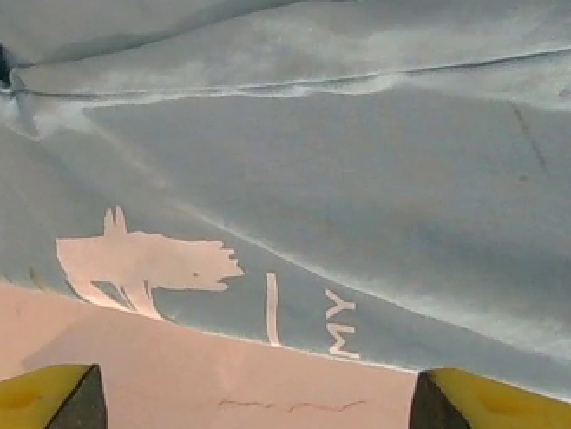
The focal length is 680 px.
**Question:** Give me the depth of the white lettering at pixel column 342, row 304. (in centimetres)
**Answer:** 24.4cm

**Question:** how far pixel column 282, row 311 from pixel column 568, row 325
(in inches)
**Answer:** 4.3in

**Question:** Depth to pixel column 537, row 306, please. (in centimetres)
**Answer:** 19.5cm

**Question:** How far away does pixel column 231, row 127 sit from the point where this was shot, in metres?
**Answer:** 0.239m

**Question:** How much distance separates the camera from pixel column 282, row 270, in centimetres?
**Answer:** 25.7cm

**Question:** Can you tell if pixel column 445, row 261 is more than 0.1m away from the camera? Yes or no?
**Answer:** yes

